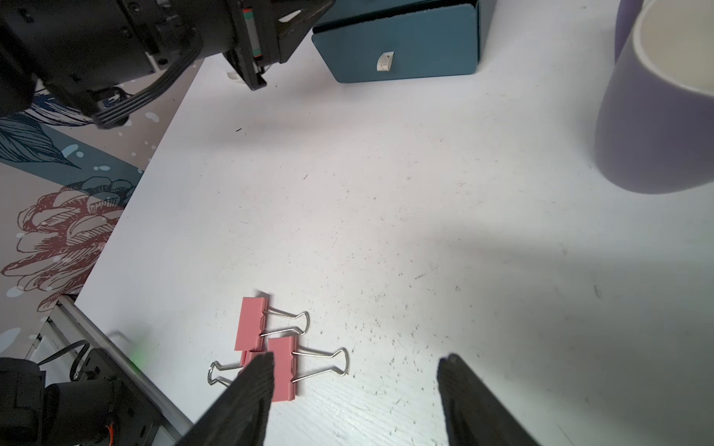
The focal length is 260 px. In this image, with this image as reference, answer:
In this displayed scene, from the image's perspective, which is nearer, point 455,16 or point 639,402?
point 639,402

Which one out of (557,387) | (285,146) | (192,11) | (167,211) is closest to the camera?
(192,11)

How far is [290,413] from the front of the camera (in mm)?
245

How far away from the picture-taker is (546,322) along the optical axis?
0.19m

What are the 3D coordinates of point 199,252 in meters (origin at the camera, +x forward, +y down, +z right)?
(0.374, 0.039, -0.227)

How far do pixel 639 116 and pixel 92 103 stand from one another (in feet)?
1.03

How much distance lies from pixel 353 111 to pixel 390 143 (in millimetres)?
80

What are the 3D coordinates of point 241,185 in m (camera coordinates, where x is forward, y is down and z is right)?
(0.385, -0.052, -0.171)

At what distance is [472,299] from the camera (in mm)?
215

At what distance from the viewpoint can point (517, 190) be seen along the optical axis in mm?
228

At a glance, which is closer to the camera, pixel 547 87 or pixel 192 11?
pixel 192 11

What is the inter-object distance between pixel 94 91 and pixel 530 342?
0.32m

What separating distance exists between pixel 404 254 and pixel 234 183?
0.935ft

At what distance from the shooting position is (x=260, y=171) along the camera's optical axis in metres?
0.38

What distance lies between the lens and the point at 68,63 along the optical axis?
0.13 meters

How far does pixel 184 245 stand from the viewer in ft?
1.29

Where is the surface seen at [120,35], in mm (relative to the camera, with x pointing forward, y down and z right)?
(138, -95, -129)

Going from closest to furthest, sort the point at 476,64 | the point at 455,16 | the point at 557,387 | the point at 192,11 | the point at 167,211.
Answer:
the point at 192,11
the point at 557,387
the point at 455,16
the point at 476,64
the point at 167,211

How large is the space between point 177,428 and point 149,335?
0.430ft

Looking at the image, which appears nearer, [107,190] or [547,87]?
[547,87]

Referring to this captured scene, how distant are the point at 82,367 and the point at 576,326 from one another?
0.60 meters

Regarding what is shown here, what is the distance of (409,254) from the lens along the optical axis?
248 millimetres

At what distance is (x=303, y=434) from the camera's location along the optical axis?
0.768 ft
